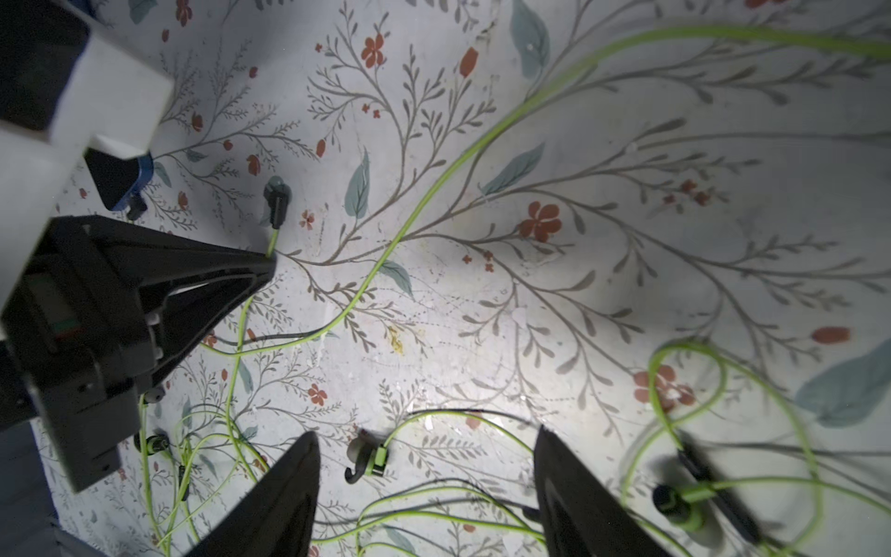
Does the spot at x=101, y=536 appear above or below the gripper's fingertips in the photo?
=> Below.
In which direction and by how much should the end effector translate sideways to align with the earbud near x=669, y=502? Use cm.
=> 9 centimeters right.
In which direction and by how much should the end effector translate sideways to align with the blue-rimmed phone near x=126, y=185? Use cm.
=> 23 centimeters left.
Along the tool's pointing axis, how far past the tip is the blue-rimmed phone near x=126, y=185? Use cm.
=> 17 centimeters.
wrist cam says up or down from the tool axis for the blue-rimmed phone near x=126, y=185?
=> Up.
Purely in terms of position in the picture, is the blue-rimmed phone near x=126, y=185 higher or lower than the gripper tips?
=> Higher.
